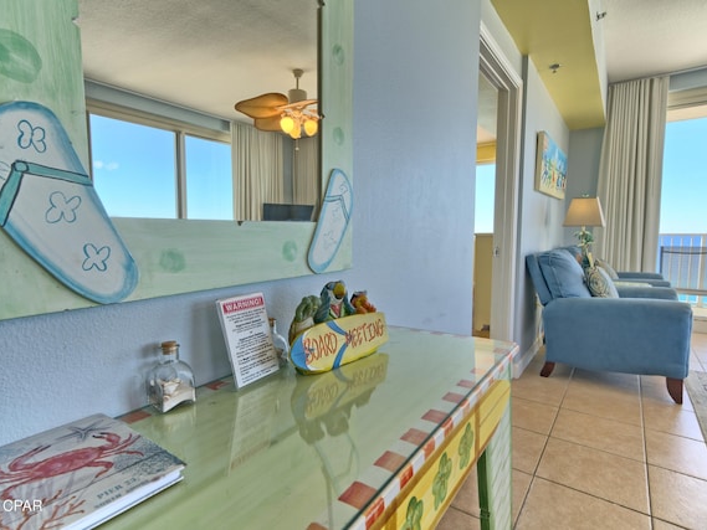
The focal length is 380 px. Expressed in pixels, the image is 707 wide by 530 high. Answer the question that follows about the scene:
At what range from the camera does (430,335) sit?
107 centimetres

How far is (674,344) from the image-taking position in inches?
87.7

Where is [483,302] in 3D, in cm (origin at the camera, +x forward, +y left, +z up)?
(380, -130, -37)

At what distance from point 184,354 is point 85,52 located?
48cm

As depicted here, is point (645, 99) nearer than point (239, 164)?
No

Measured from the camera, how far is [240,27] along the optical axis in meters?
0.72

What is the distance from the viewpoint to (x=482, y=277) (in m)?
3.78

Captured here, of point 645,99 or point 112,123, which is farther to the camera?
point 645,99

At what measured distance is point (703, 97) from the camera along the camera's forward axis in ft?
12.2

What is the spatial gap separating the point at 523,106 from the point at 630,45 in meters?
1.55

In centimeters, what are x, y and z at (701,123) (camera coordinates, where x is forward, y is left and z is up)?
(409, -372, 152)

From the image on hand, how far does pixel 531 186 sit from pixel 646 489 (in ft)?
6.91

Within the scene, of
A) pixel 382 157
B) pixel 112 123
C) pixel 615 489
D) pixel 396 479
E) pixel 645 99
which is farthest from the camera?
pixel 645 99

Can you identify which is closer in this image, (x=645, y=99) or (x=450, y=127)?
(x=450, y=127)

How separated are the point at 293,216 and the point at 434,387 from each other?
47cm

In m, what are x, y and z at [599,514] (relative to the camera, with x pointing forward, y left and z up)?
(1.36, -0.88, -0.89)

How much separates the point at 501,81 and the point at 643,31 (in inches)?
66.4

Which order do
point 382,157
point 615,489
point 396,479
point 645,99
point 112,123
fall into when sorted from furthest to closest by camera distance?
point 645,99
point 615,489
point 382,157
point 112,123
point 396,479

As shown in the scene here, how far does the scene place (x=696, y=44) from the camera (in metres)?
3.22

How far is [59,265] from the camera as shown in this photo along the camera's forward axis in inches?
19.6

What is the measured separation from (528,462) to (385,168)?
1443mm

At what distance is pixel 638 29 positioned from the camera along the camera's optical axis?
3.01 meters

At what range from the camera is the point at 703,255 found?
407 centimetres
